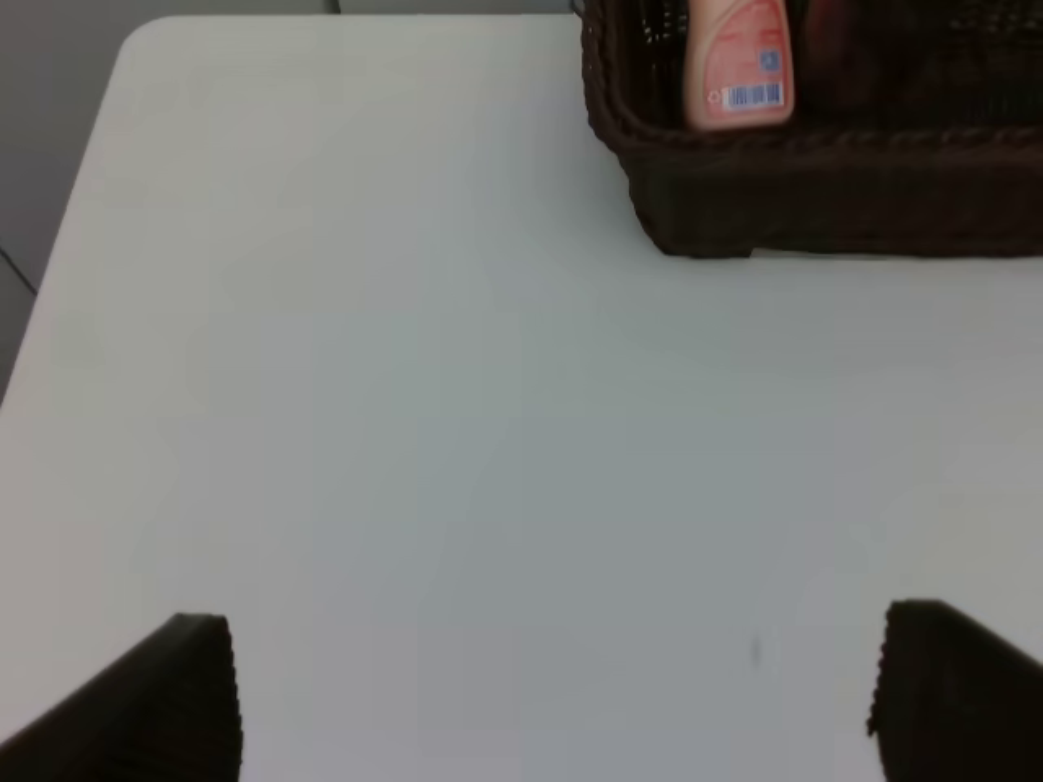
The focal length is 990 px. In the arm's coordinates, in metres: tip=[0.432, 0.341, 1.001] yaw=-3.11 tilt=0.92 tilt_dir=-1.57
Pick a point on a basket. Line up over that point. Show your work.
Basket: pixel (932, 171)
Where the gripper would land: below the image
Error right in the image ≈ 0.172 m
Error up in the image ≈ 0.246 m
Image right, in the arm's axes = (cos(yaw), sin(yaw)) = (cos(-3.11), sin(-3.11)) = (-1.000, -0.032)
Image up, in the arm's axes = (-sin(yaw), cos(yaw)) = (0.032, -1.000)
Move = error right · image right + error up · image up = 0.172 · (-1.000, -0.032) + 0.246 · (0.032, -1.000) = (-0.164, -0.252) m
Target = tip + move = (0.432, 0.341) + (-0.164, -0.252) = (0.268, 0.089) m
Length of the move = √((-0.164)² + (-0.252)²) = 0.301 m
Lined up before the move (within 0.02 m)? 0.301 ≥ 0.02, so no
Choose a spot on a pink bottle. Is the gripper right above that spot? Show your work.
Pink bottle: pixel (740, 61)
Where the gripper would land: below the image
Error right in the image ≈ 0.110 m
Error up in the image ≈ 0.344 m
Image right, in the arm's axes = (cos(yaw), sin(yaw)) = (cos(-3.11), sin(-3.11)) = (-1.000, -0.032)
Image up, in the arm's axes = (-sin(yaw), cos(yaw)) = (0.032, -1.000)
Move = error right · image right + error up · image up = 0.110 · (-1.000, -0.032) + 0.344 · (0.032, -1.000) = (-0.099, -0.348) m
Target = tip + move = (0.432, 0.341) + (-0.099, -0.348) = (0.333, -0.007) m
Length of the move = √((-0.099)² + (-0.348)²) = 0.362 m
Lined up (within 0.02 m)? 0.362 ≥ 0.02, so no
